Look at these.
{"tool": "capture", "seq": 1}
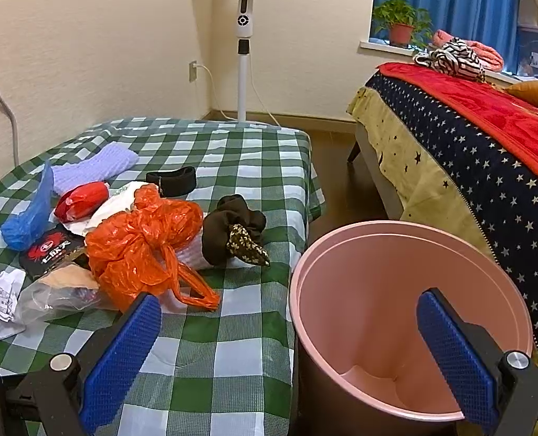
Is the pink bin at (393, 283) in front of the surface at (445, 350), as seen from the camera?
no
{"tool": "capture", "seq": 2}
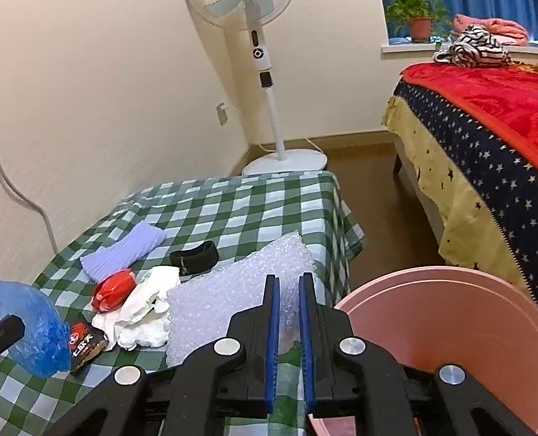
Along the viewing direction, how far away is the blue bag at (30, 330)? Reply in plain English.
The blue bag at (30, 330) is at a depth of 19.3 cm.
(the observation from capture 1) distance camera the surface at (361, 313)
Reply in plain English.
Looking through the camera, the surface at (361, 313) is about 42.2 cm away.
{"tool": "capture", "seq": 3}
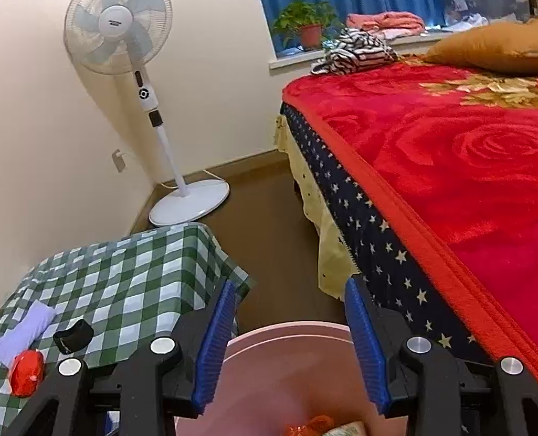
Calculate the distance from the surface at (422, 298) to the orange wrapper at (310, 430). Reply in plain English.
The real-world distance between the surface at (422, 298) and the orange wrapper at (310, 430) is approximately 31.2 cm.
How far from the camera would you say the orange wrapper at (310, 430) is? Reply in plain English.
Along the camera's viewing axis, the orange wrapper at (310, 430) is 38.4 cm out.
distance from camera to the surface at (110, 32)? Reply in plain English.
The surface at (110, 32) sits 93.7 cm from the camera.
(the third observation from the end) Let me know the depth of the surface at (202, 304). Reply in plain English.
Seen from the camera, the surface at (202, 304) lies at a depth of 24.2 cm.
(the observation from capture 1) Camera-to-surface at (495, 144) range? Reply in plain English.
The surface at (495, 144) is at a depth of 33.3 cm.
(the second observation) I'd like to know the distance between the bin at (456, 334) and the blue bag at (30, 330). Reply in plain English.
A straight line from the bin at (456, 334) to the blue bag at (30, 330) would be 44.4 cm long.
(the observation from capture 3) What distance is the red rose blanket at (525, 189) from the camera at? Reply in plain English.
The range from the camera to the red rose blanket at (525, 189) is 19.0 cm.
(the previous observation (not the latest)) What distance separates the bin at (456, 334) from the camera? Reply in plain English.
In camera coordinates, the bin at (456, 334) has a depth of 32.9 cm.
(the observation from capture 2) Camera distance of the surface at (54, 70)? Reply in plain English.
The distance from the camera to the surface at (54, 70) is 49.5 cm.
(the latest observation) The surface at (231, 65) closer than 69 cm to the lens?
no
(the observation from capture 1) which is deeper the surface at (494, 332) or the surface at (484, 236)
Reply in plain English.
Given the surface at (494, 332) and the surface at (484, 236), the farther one from the lens is the surface at (484, 236).
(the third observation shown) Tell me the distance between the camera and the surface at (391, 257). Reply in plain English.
The image puts the surface at (391, 257) at a depth of 24.6 cm.
